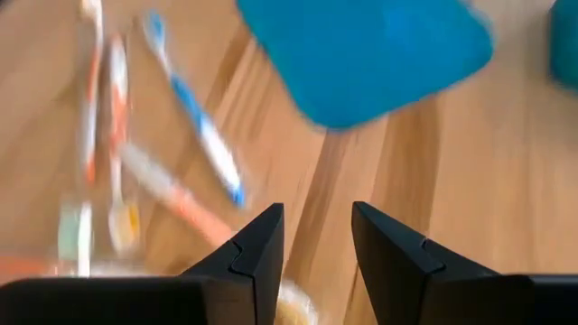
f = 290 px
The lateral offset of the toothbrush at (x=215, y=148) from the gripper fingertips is 3 in to the left.
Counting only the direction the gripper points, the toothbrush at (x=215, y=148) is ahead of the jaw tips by 4 in.
